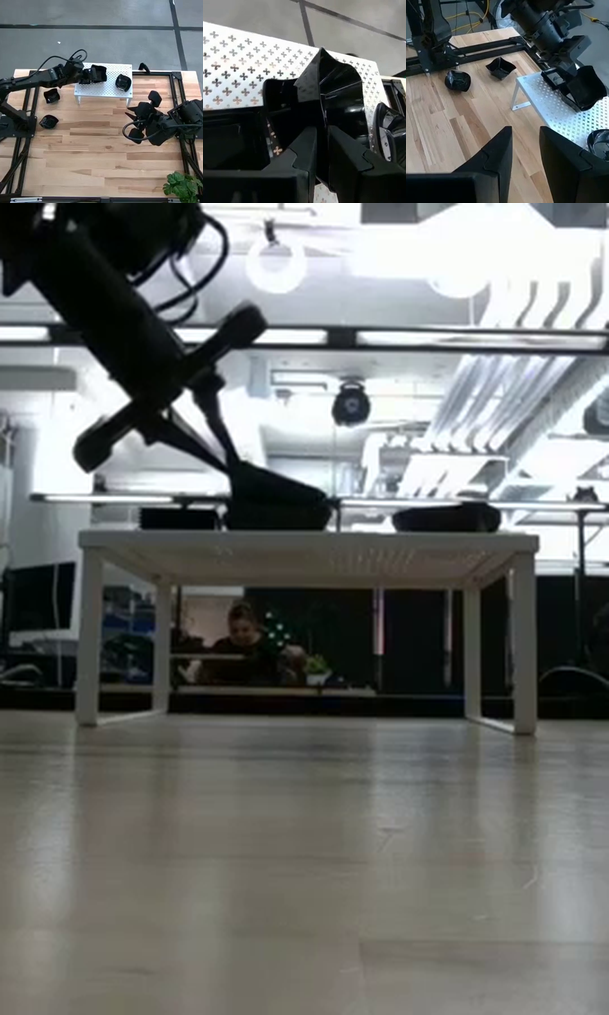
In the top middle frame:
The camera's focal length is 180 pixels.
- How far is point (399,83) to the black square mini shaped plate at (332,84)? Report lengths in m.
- 0.624 meters.
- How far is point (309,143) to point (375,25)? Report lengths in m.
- 2.977 meters.
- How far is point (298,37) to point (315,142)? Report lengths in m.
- 1.668 meters.
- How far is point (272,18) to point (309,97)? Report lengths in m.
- 1.605 meters.
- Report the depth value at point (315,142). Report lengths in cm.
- 8.4 centimeters.
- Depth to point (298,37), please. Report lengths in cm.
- 164.2 centimeters.
